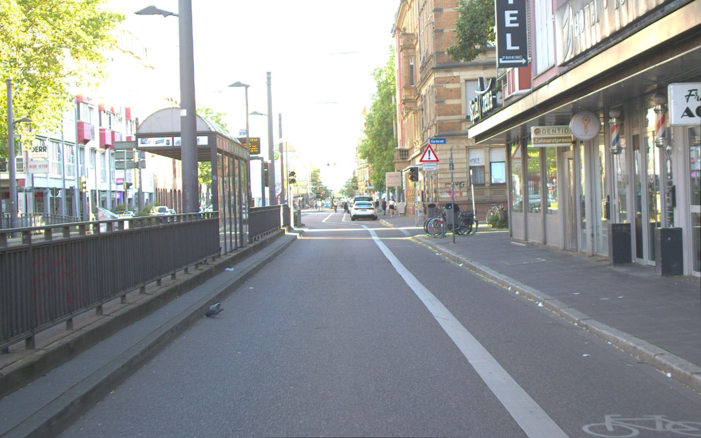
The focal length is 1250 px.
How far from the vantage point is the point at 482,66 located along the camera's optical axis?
67586mm

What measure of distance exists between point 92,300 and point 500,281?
482 inches

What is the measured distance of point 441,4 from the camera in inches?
2770

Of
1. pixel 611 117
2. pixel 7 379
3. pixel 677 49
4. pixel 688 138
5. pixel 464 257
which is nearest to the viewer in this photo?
pixel 7 379

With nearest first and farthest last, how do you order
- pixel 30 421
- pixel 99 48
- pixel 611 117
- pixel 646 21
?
pixel 30 421, pixel 646 21, pixel 611 117, pixel 99 48

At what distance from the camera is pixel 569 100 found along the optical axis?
2424 cm

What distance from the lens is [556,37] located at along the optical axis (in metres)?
27.7

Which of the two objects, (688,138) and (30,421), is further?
(688,138)

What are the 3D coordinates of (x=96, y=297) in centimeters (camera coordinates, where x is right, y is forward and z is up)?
(-245, 1220, -80)

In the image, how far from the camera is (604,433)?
8101 mm

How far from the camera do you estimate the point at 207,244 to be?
70.2 ft

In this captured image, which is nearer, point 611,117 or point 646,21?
point 646,21

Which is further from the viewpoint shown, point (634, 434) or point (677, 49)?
point (677, 49)

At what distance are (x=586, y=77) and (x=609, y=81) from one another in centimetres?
110

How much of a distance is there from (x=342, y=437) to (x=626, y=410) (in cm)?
226

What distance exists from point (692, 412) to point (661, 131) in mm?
12924

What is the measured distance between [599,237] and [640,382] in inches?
634

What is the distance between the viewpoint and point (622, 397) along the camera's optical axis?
31.3ft

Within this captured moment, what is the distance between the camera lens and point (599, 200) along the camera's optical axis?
26.0 meters

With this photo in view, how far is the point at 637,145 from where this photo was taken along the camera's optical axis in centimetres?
2269

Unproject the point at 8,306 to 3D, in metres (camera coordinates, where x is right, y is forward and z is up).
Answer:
(-2.49, 9.16, -0.67)

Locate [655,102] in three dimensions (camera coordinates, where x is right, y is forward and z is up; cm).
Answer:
(533, 2168, 192)

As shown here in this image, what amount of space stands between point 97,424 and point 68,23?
55.7 m
